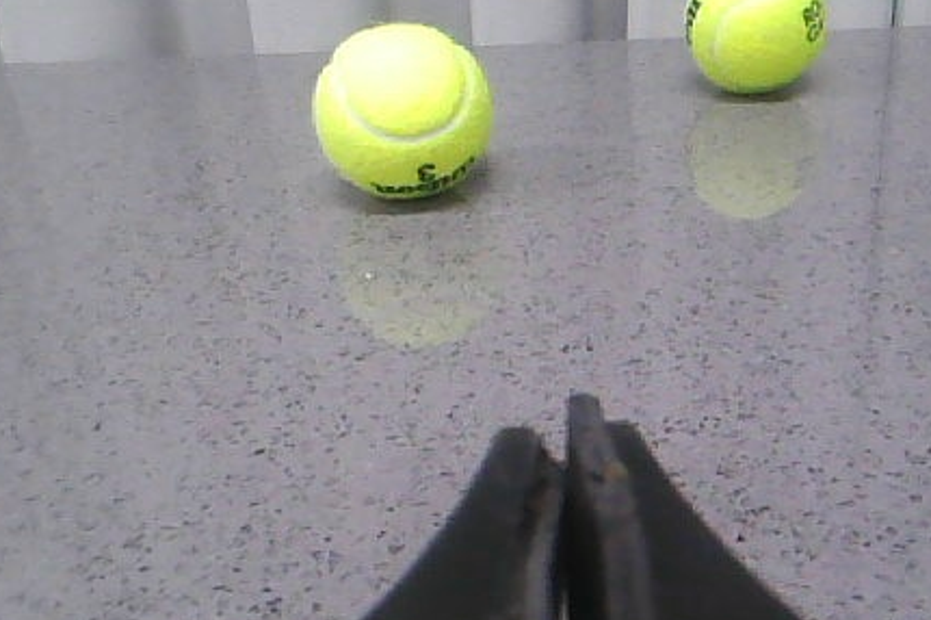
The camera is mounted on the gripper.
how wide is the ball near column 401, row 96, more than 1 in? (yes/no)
Yes
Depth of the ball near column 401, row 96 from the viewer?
40.5 cm
